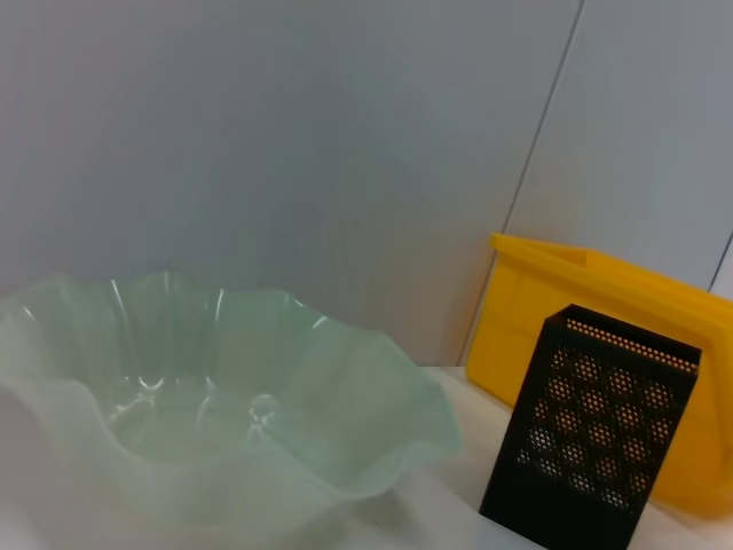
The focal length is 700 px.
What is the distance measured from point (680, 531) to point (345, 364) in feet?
0.724

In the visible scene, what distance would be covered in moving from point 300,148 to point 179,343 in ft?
0.457

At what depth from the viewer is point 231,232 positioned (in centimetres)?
42.5

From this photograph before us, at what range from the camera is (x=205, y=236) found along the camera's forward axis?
0.416 metres

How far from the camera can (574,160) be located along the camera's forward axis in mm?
595

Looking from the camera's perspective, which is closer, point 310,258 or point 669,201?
point 310,258

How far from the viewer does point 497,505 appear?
0.362 metres

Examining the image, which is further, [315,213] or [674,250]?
[674,250]

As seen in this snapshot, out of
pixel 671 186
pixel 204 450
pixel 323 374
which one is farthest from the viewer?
pixel 671 186

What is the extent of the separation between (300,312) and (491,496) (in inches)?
6.21

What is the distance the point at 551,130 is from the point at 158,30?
1.075 feet

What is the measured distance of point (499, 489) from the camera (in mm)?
361

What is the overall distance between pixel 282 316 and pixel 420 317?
153 mm

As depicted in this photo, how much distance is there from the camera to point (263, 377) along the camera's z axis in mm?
425

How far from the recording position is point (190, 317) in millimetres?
417

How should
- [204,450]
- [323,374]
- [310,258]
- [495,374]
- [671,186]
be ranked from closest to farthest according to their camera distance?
[204,450]
[323,374]
[310,258]
[495,374]
[671,186]

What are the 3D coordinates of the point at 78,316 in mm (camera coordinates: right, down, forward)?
(-149, 21, 375)

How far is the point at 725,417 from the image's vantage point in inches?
16.26

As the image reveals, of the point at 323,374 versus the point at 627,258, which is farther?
the point at 627,258

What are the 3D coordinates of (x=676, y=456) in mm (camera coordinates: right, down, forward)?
(197, 111, 437)

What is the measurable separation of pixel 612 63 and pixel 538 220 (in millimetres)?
139

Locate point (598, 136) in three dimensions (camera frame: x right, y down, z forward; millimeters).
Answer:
(205, -121, 602)

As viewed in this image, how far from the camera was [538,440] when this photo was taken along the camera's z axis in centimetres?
34.9
